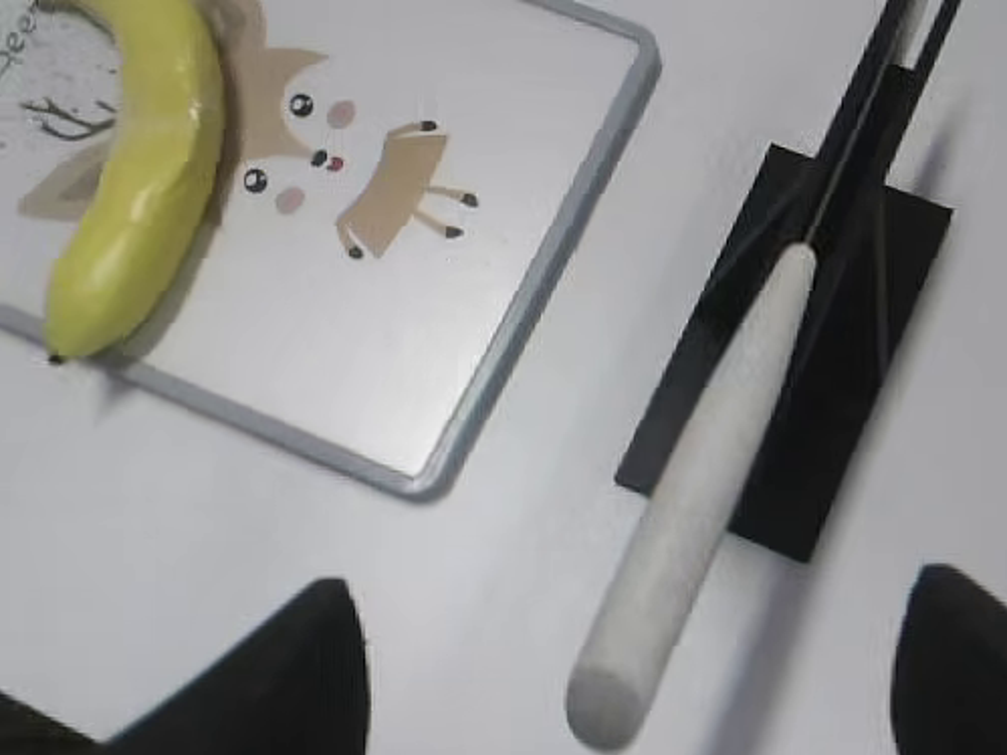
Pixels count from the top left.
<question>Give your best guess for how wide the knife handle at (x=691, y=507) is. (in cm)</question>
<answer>1.8 cm</answer>
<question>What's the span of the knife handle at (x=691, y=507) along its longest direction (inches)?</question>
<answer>5.1 in</answer>
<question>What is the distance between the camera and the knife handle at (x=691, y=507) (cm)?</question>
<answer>21.6 cm</answer>
